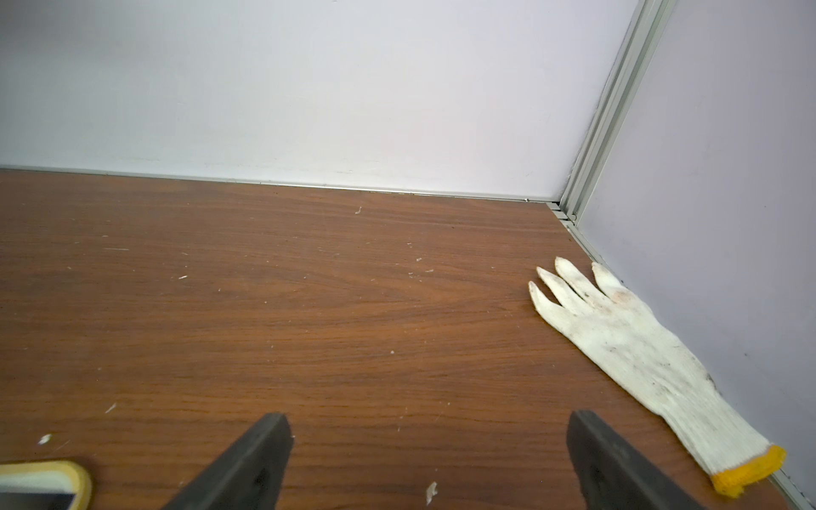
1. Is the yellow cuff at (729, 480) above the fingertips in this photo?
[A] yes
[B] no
[B]
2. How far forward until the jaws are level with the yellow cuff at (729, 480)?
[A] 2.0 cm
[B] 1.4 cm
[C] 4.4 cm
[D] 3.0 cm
[C]
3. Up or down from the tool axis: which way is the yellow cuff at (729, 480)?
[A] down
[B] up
[A]
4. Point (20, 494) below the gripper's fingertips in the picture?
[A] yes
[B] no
[A]
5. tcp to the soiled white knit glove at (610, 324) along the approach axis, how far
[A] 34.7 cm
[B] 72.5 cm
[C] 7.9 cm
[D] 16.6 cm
[D]
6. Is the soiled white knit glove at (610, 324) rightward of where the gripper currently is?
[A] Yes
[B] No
[A]
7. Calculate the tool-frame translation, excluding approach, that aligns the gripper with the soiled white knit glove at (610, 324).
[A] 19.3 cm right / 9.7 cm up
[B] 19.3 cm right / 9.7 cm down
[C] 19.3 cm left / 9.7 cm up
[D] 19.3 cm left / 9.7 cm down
[B]
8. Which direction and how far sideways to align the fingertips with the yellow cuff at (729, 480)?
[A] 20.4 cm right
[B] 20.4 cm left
[A]
